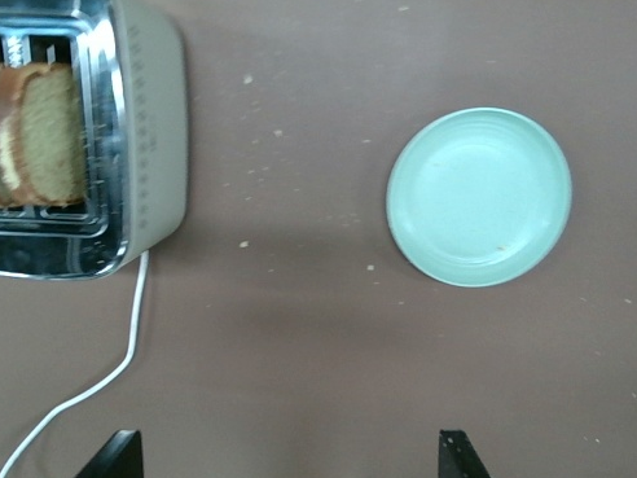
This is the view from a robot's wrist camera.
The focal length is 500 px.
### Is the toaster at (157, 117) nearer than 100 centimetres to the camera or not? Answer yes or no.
yes

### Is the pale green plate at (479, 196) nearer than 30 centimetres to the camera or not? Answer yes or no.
no

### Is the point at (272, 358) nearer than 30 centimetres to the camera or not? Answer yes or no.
no

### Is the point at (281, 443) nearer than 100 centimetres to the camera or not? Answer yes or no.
yes

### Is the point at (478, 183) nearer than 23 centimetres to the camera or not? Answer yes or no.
no

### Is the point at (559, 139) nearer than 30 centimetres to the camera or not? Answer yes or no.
no

